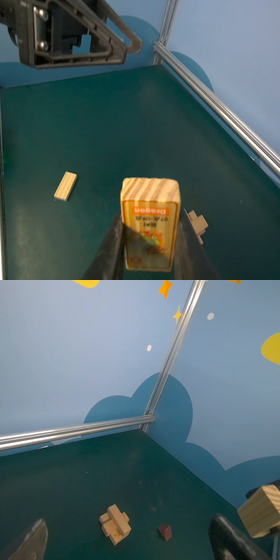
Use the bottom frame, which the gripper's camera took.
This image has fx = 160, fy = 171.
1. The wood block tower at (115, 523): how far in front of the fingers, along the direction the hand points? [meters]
0.210 m.
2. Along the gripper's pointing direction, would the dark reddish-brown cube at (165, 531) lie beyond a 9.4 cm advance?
Yes.
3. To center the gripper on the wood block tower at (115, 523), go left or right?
Left.
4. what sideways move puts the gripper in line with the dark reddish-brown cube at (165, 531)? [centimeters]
Right by 11.4 cm.
